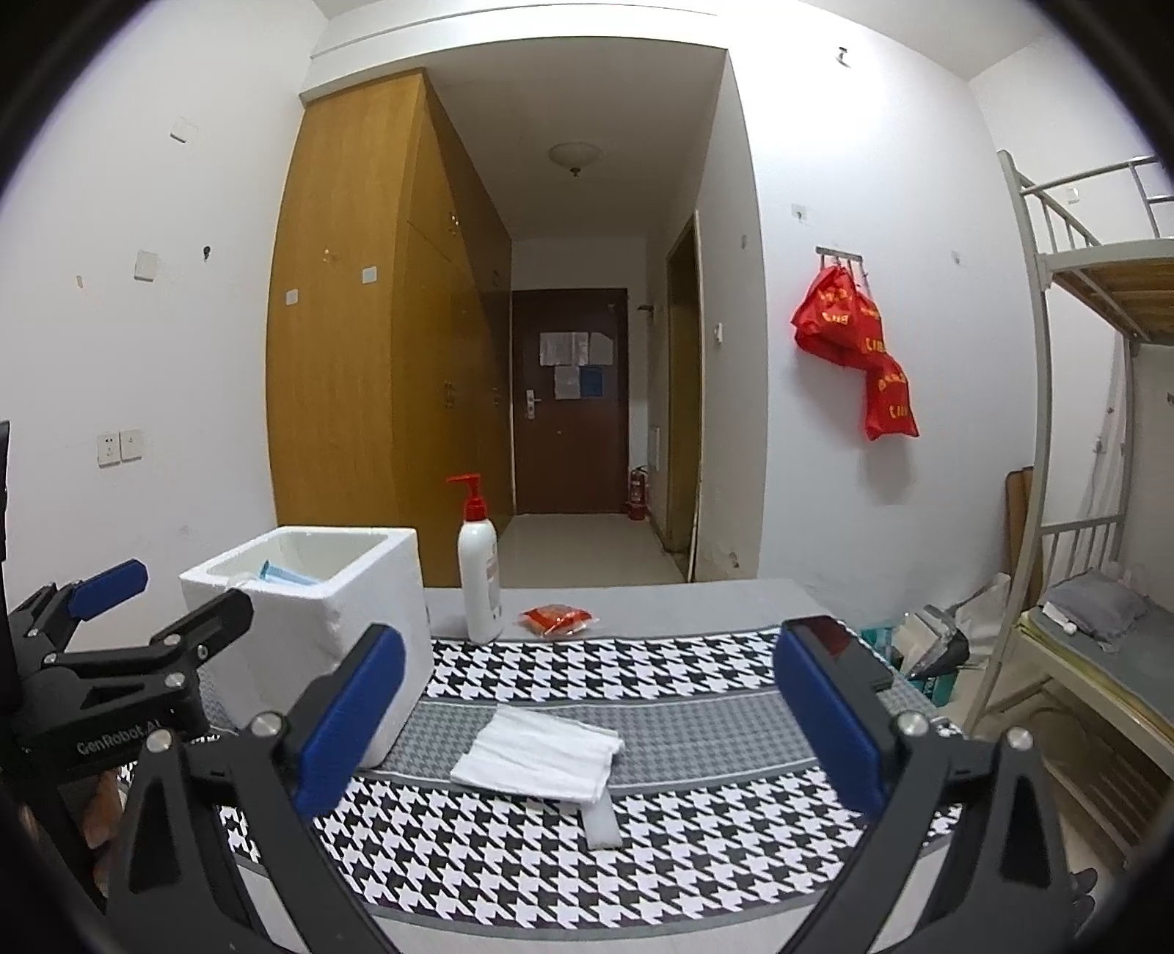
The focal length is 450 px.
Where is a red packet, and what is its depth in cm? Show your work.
Pixel: (557, 618)
Endpoints: (521, 623), (593, 617)
Size in pixels = √((593 - 521)² + (623 - 617)²) = 72 px
Actual size ≈ 9.0 cm
Depth = focal length × actual size / size in pixels = 450 × 9.0 / 72 = 56.2 cm
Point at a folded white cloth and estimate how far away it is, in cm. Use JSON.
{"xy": [539, 752], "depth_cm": 31.0}
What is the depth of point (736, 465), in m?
1.670
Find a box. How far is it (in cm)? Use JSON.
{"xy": [316, 624], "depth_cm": 25.6}
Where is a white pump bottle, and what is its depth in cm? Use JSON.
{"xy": [479, 579], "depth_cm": 49.0}
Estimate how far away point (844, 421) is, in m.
1.335
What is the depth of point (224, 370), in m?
1.139
